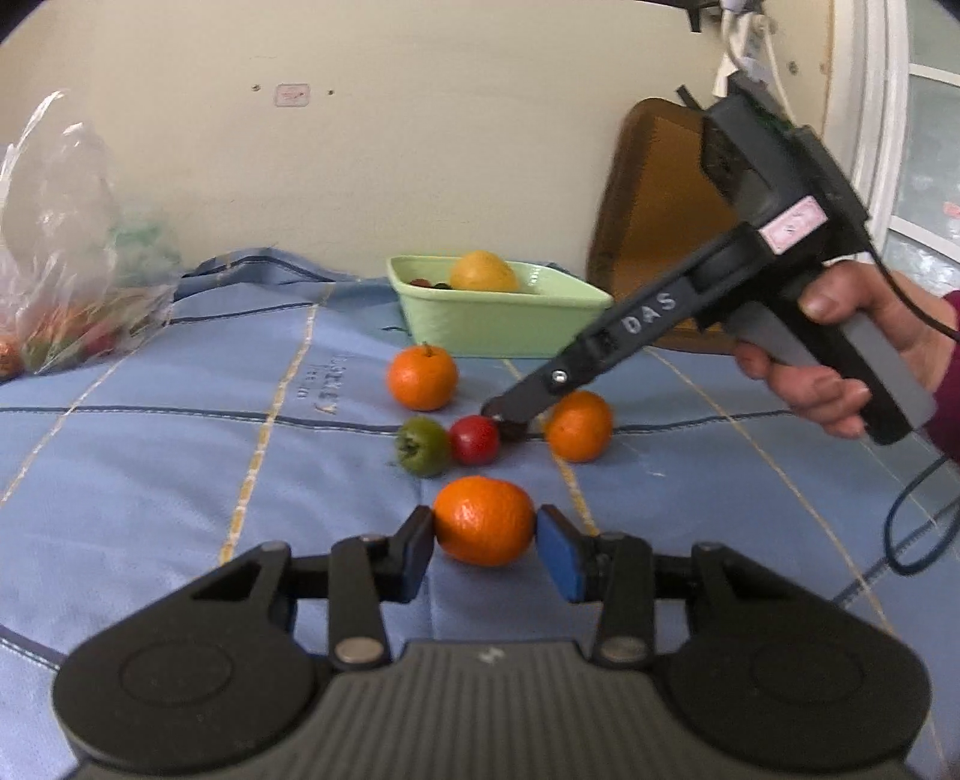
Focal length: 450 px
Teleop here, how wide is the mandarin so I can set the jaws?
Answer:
34 mm.
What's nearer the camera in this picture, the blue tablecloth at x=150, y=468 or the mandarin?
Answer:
The mandarin.
